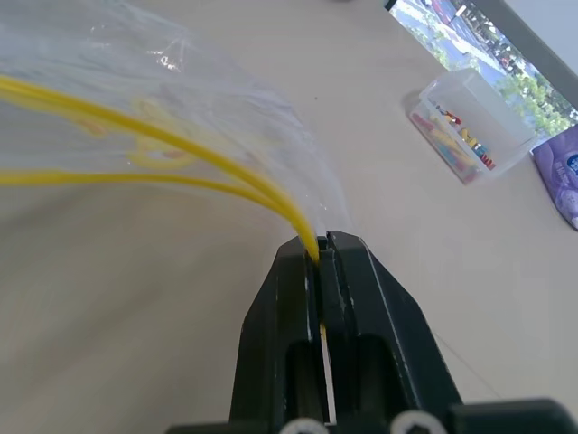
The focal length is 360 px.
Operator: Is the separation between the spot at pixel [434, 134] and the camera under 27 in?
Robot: yes
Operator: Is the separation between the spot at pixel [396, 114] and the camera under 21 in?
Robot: yes
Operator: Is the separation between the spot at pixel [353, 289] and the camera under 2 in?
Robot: no
